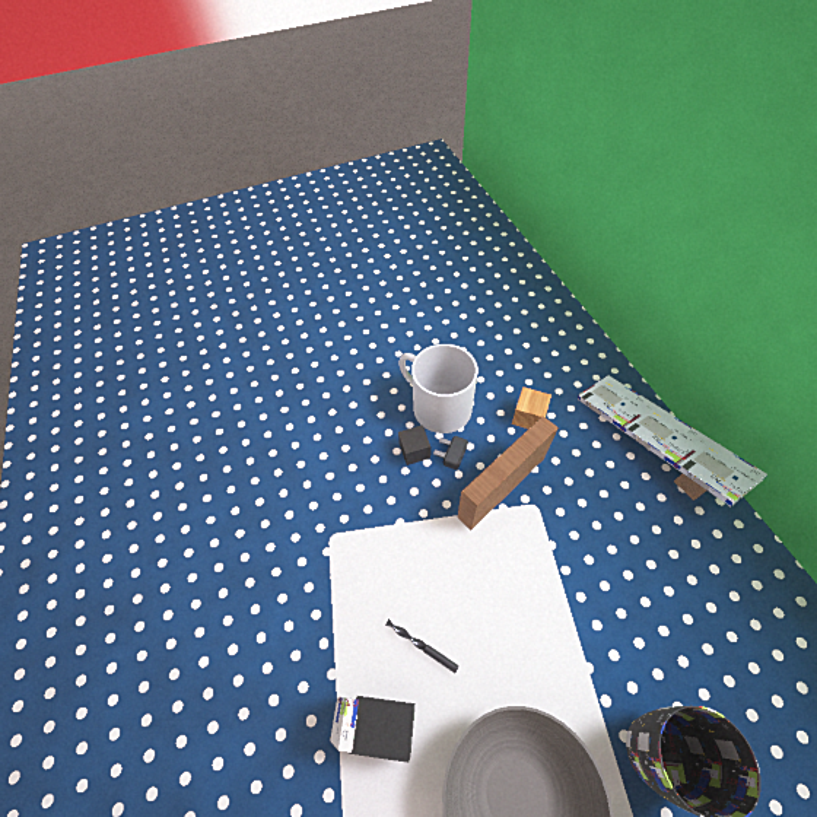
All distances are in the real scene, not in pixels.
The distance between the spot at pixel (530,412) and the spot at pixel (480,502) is 7.3 in.
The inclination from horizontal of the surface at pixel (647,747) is 88°.
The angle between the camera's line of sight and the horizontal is 57°.
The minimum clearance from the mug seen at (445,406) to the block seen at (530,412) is 2.5 in.
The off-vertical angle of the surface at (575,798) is 42°.
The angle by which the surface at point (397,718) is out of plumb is 90°.
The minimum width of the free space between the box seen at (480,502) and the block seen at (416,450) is 3.5 in.
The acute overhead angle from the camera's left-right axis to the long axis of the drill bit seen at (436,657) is 32°.
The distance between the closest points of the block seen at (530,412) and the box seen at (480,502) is 1.2 in.
